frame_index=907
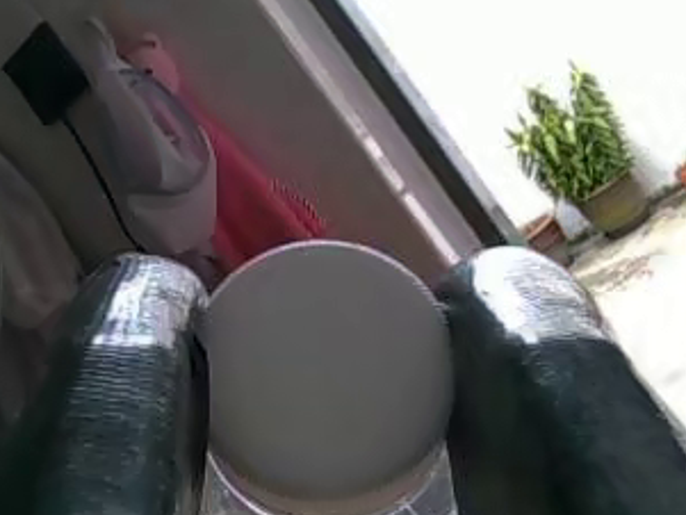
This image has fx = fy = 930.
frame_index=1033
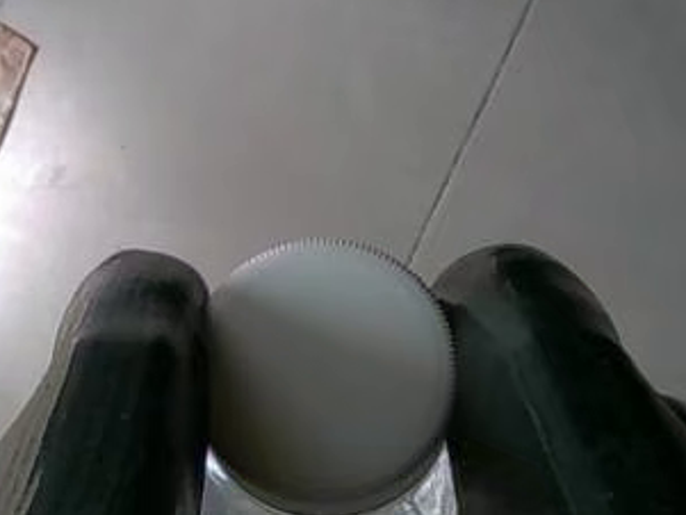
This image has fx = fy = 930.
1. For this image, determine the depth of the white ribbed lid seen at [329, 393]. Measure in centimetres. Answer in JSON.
{"result_cm": 8.8}
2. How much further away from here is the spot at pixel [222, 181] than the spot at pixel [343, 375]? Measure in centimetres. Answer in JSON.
{"result_cm": 60.8}
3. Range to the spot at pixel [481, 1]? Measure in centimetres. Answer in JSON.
{"result_cm": 66.1}
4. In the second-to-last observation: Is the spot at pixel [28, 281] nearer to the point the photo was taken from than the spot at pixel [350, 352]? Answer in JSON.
{"result": false}
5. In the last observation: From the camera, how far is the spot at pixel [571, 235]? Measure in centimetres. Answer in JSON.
{"result_cm": 65.8}
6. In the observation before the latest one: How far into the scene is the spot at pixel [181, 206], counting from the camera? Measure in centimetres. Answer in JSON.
{"result_cm": 89.6}
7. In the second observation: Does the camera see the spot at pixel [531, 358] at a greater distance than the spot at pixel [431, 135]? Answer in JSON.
{"result": false}
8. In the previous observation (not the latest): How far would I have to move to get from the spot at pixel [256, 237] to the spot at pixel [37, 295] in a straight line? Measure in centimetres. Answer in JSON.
{"result_cm": 27.2}
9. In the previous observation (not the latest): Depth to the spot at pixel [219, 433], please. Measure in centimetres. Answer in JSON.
{"result_cm": 9.2}
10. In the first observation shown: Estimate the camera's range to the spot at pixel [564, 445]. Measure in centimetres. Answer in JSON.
{"result_cm": 6.7}
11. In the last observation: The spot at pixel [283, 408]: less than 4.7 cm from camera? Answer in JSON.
{"result": false}
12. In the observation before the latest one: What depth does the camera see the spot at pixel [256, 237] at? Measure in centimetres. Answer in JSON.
{"result_cm": 91.1}
